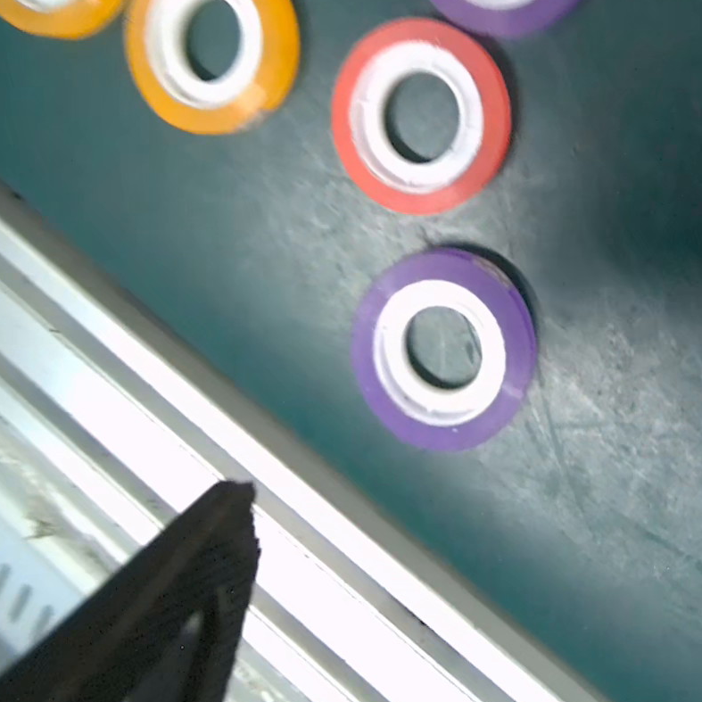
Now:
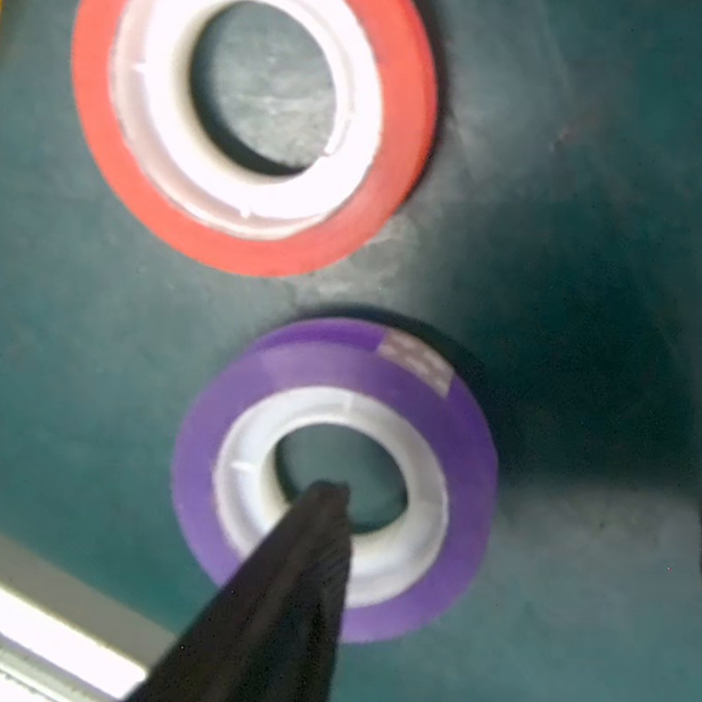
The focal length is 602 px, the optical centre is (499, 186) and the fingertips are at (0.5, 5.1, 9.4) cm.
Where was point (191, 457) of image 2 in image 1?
[363, 322]
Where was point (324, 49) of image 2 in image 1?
[456, 96]
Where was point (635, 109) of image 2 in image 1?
[617, 132]
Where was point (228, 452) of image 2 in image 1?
[384, 320]
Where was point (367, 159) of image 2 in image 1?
[473, 153]
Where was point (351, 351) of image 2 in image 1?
[457, 263]
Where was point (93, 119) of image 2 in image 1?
[338, 128]
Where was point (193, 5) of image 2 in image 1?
[393, 74]
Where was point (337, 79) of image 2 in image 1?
[461, 111]
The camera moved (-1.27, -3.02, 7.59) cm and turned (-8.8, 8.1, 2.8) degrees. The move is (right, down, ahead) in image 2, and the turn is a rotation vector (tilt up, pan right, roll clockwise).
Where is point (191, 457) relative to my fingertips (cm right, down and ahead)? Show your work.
In image 1: (363, 322)
Lens distortion: small
Corrected for the turn = (363, 322) rotated by (8.8, -8.1, -2.8) degrees = (279, 240)
Shift in y = 240 − 457 = -217 px
Pixels from centre = 240 − 186 = 54 px
Depth = (focal length × move down − pixels from centre × move ahead) / shift = (602 × (-3.02) − 54 × 7.59) / (-217) = (-1818.04 − 409.86) / (-217) = -2227.9 / (-217) = 10.3 cm
Right of the camera ≈ -5.3 cm
Down from the camera ≈ 4.3 cm
From the fingertips = (right, down, depth) − fingertips = (-5.3, 4.3, 10.3) − (0.5, 5.1, 9.4) = (-5.8, -0.8, 0.9) cm
Between the fingers? no
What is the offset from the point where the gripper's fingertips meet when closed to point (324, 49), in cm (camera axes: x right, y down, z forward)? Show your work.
In image 1: (456, 96)
Lens distortion: small, but non-square pixels can throw off triangulation
Estimated depth ≈ 8.7 cm
Right of the camera ≈ -2.5 cm
Down from the camera ≈ -1.8 cm
From the fingertips = (right, down, depth) − fingertips = (-2.5, -1.8, 8.7) − (0.5, 5.1, 9.4) = (-3.0, -6.9, -0.7) cm
Between the fingers? no
